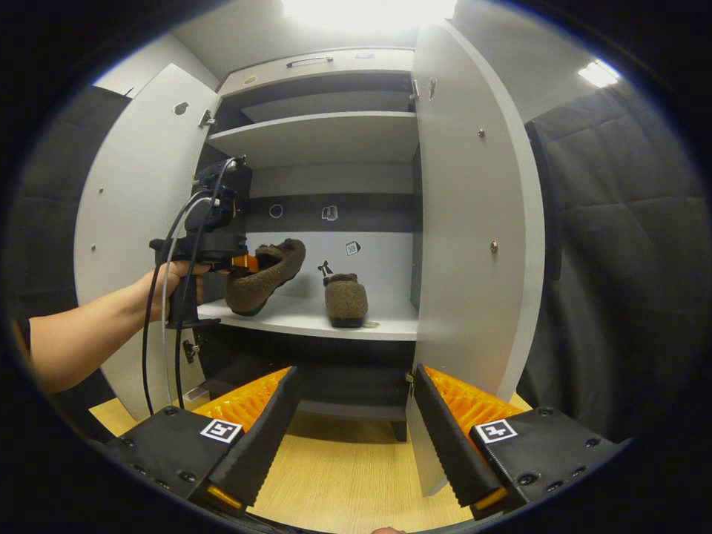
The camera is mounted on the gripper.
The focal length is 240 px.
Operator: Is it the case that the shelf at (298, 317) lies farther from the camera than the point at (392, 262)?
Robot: nope
